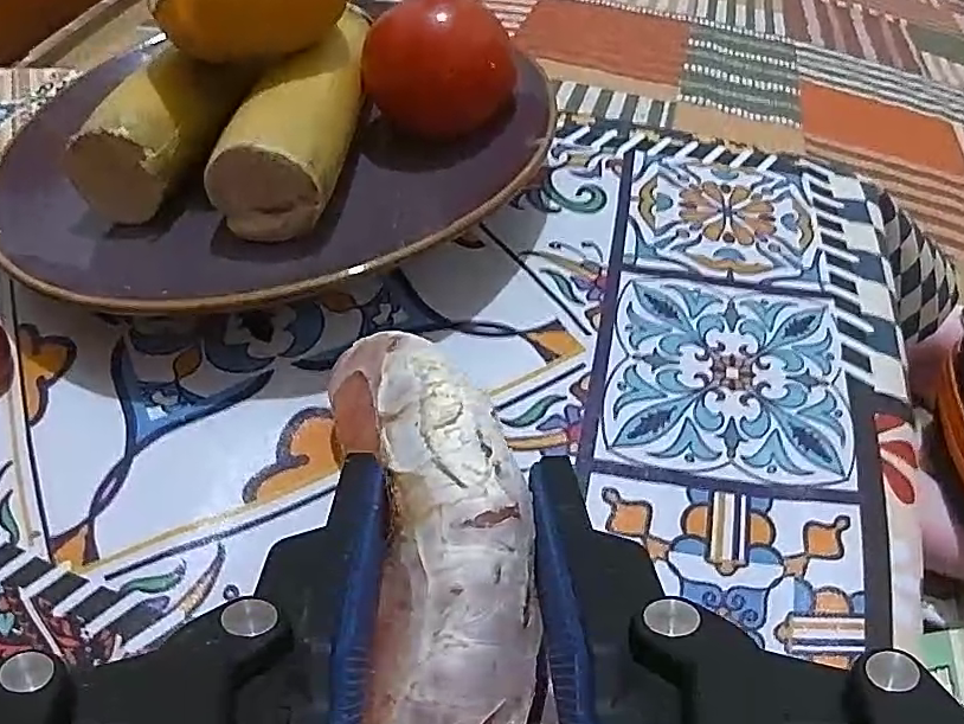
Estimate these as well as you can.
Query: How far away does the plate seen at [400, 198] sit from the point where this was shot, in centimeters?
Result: Close to 21.5 centimeters.
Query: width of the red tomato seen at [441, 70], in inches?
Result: It's about 1.9 inches across.
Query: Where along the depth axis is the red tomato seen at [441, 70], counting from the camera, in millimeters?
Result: Somewhere near 217 millimeters.
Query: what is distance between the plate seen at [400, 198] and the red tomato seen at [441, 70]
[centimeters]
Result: They're about 4.2 centimeters apart.
